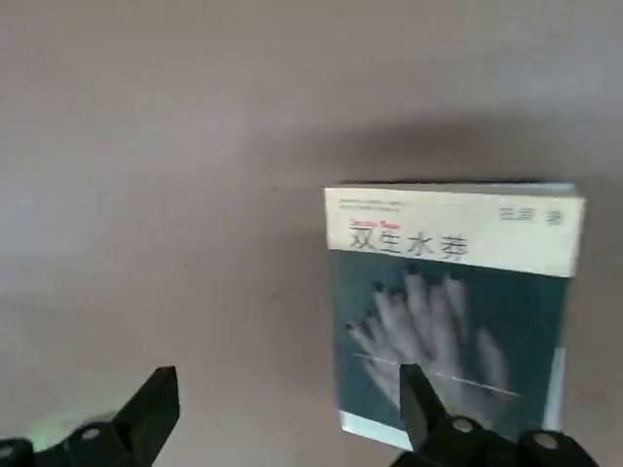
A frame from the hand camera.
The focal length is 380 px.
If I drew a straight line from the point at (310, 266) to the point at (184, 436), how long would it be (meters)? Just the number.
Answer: 0.375
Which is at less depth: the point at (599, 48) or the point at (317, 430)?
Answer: point at (599, 48)
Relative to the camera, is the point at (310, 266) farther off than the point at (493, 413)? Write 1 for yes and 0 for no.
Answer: 1
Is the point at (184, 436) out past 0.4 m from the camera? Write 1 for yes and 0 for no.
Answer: 1
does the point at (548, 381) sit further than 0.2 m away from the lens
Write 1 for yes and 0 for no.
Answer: 1
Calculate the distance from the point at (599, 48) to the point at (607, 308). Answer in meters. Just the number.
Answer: 0.183
